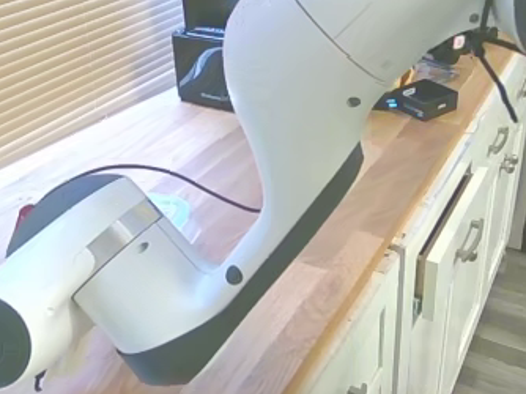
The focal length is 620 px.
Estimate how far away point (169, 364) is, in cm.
45.5
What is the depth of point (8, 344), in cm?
42.4
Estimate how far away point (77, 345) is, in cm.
64.5
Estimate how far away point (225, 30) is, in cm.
38.4
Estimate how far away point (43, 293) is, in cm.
43.6
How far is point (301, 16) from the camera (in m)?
0.35
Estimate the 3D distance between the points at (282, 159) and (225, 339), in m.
0.16
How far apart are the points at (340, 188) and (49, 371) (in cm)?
38.0
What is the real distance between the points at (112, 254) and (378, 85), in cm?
23.2
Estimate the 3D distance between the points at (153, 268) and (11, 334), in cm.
10.4
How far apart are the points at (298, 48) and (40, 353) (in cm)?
27.9
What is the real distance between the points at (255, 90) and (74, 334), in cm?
26.5
